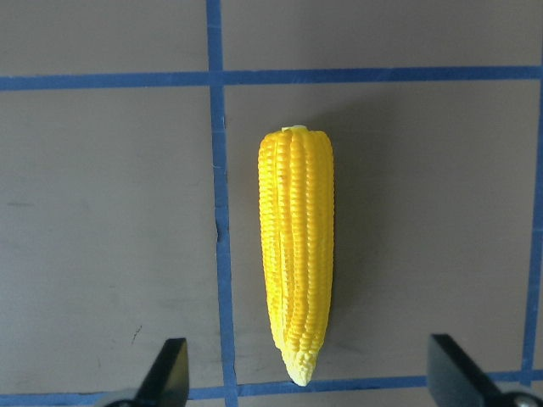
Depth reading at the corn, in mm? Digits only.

254

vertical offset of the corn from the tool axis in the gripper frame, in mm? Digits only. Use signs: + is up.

+15

